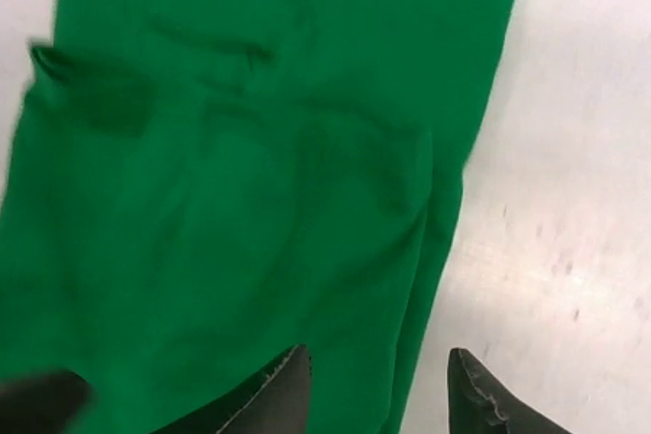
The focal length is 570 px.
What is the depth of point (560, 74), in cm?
26.9
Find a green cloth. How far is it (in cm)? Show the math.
Pixel: (248, 128)
Edges: (18, 125), (453, 231)
Size in pixels = sqrt((453 - 18)^2 + (231 - 125)^2) = 448 px
Actual size: about 22.4 cm
Distance from the camera = focal length * actual size / size in pixels = 570 * 22.4 / 448 = 28.5 cm
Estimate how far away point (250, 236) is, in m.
0.273
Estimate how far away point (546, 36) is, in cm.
27.0
